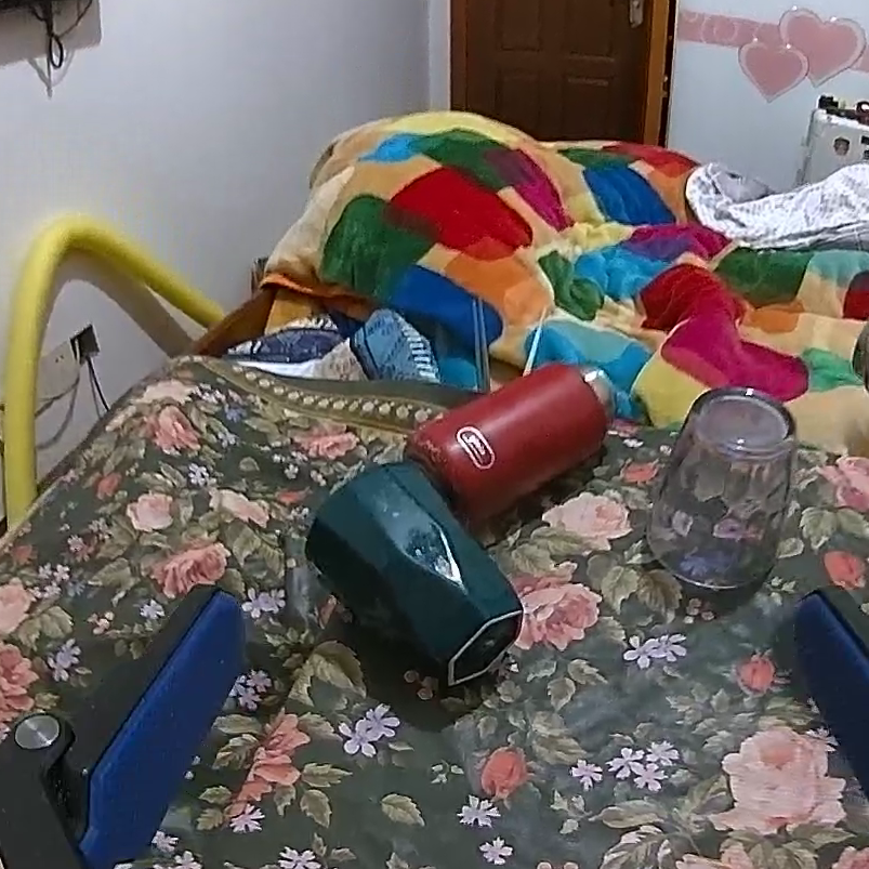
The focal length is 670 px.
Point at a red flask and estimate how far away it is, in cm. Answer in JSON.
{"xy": [537, 426], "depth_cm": 36.2}
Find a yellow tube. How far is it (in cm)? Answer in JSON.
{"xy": [74, 232], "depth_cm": 103.5}
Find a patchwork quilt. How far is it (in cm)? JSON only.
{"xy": [459, 222], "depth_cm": 76.2}
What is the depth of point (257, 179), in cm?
167.6
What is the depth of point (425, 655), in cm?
25.9
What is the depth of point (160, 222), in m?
1.332
